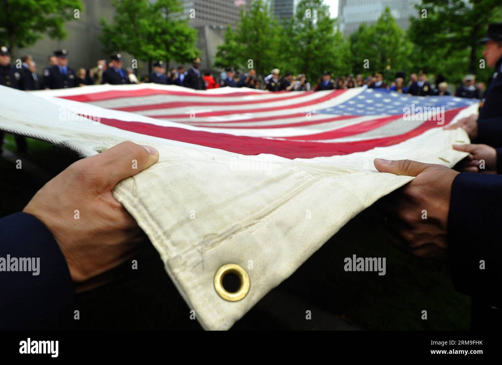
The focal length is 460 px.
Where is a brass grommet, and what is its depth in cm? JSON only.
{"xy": [239, 275], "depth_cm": 33.3}
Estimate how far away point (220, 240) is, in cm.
34.0
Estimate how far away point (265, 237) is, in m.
0.35
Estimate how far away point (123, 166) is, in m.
0.36
